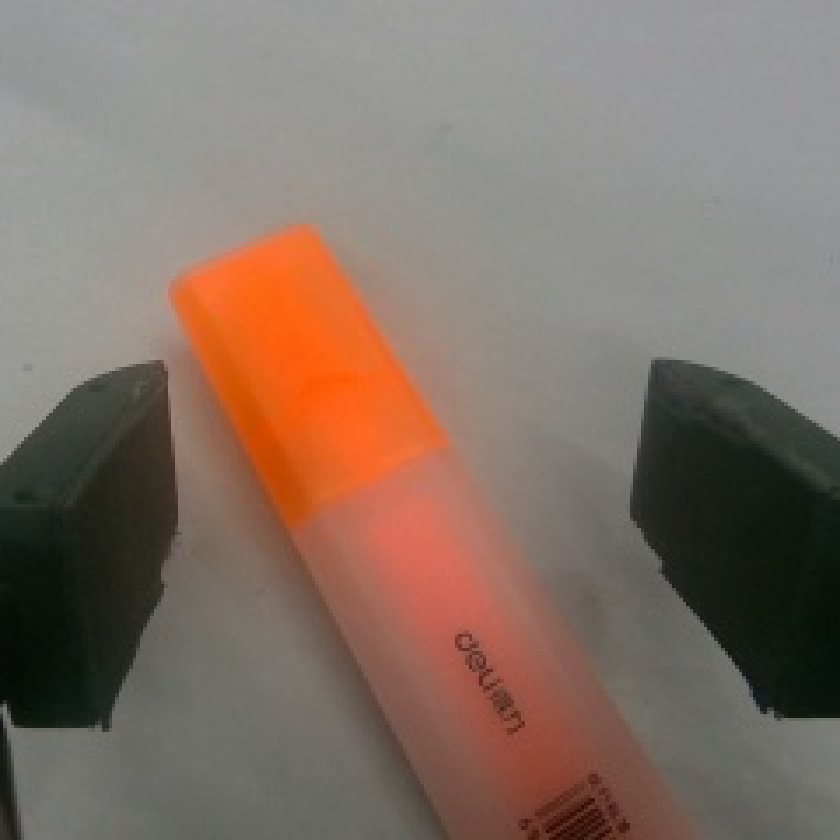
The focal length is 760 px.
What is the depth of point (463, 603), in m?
0.090
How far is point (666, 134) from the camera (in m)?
0.139
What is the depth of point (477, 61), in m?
0.145
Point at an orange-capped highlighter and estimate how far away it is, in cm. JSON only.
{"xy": [537, 771], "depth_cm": 8.4}
